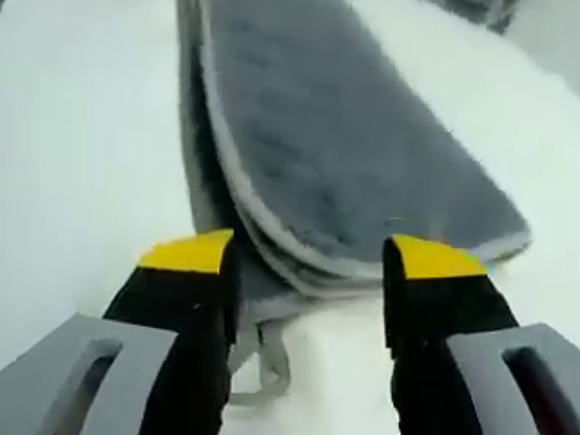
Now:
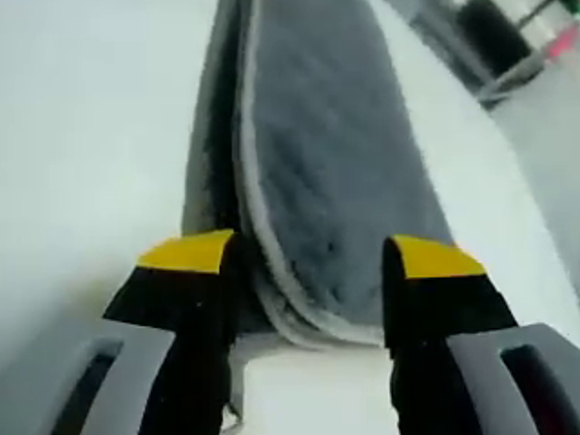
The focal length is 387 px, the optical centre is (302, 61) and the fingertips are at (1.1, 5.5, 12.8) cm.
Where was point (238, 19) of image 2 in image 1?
[195, 43]
